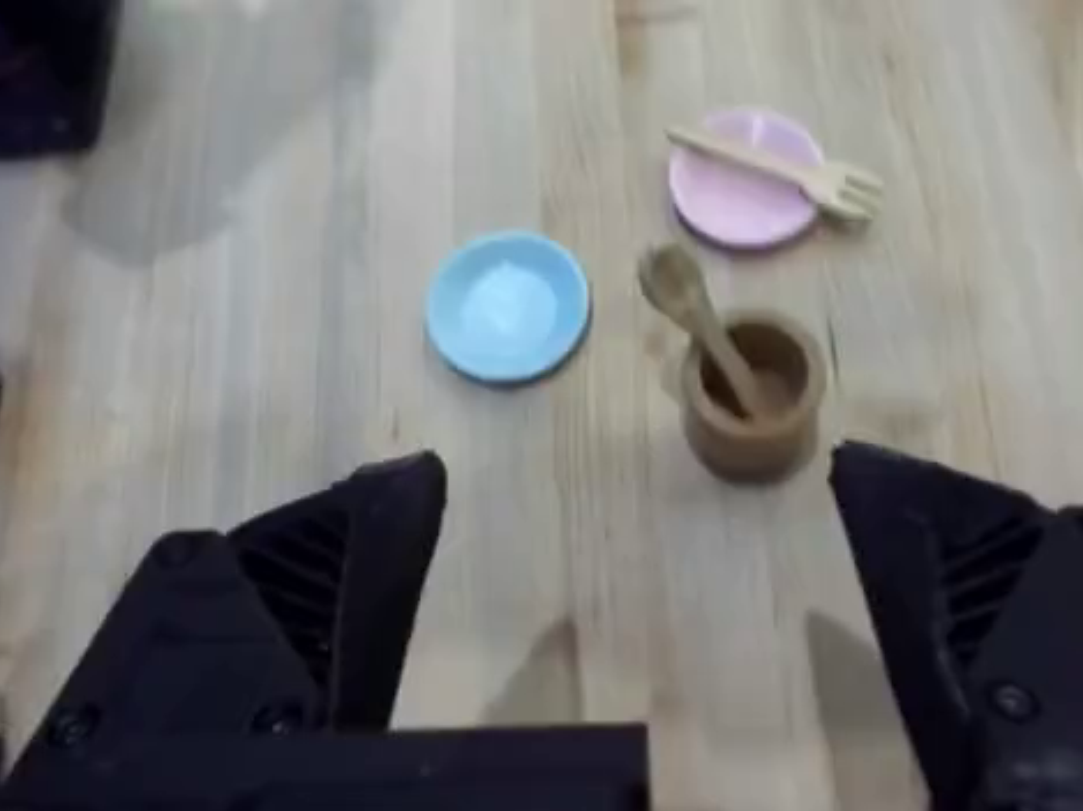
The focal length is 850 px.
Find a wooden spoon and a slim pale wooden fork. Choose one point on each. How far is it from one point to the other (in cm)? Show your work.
Wooden spoon: at (673, 280), depth ≈ 31.7 cm
Slim pale wooden fork: at (841, 185), depth ≈ 41.1 cm
Offset across the image ≈ 10.5 cm
Depth offset = 41.1 − 31.7 = 9.4 cm
Straight-line distance = √(offset across the image² + depth offset²) = √(10.5² + 9.4²) = 14.1 cm
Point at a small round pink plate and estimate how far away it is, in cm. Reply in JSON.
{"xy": [744, 209], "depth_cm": 42.1}
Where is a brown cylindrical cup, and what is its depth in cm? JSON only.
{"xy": [749, 449], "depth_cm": 34.1}
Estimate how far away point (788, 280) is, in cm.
41.4
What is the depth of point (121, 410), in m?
0.409
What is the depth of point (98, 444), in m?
0.404
